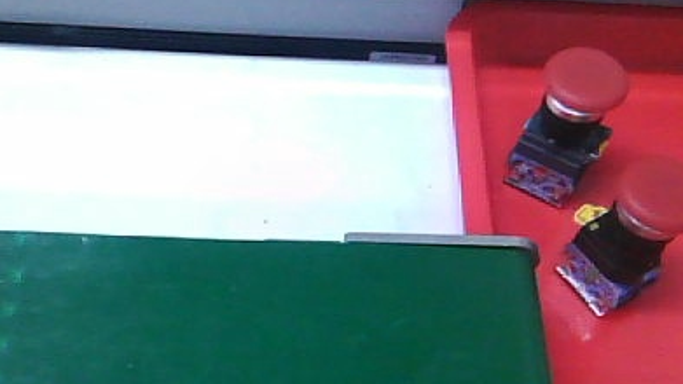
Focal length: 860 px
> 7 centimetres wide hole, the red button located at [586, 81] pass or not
Yes.
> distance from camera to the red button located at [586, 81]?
38.5 centimetres.
